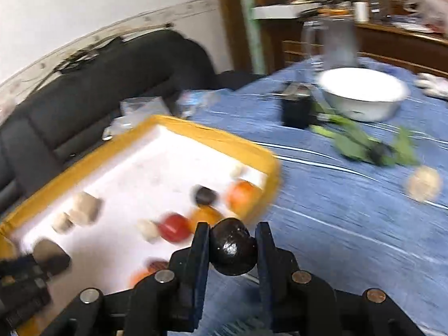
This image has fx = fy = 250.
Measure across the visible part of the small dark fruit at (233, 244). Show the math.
Real span ≈ 2.8 cm
Opposite edges: (233, 217), (233, 276)
Apparent span = 276 - 217 = 59 px
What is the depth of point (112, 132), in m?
0.644
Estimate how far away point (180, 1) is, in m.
1.191
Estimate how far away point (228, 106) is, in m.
0.455
